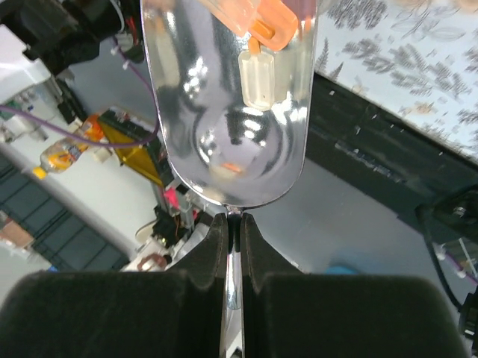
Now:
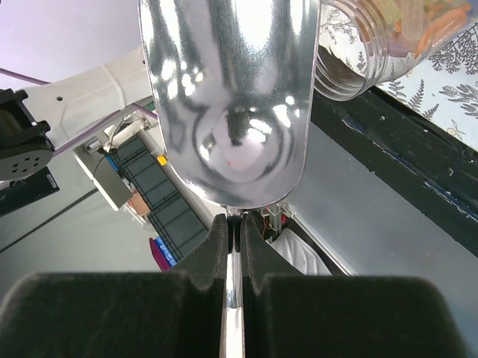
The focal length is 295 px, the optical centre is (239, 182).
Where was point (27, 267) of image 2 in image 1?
out of view
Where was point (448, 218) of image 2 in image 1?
[358, 174]
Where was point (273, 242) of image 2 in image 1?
[189, 240]
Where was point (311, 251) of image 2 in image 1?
hidden
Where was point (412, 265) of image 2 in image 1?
[328, 228]
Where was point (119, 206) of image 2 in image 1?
out of view
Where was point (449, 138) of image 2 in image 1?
[353, 96]
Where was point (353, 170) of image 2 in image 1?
hidden
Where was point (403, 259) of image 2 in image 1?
[320, 224]
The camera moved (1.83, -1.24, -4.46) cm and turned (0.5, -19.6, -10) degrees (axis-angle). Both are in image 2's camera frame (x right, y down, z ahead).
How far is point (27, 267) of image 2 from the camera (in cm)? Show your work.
In image 1: out of view, so can't triangulate
Depth ≈ 276.9 cm
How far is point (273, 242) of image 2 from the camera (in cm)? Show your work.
In image 1: (189, 240)
Lens distortion: small
Without the rotation = (189, 240) rotated by (-0.5, 19.6, 10) degrees = (281, 242)
Parallax in x = 281 − 273 = 8 px, too small to triangulate
Depth ≈ 109.8 cm
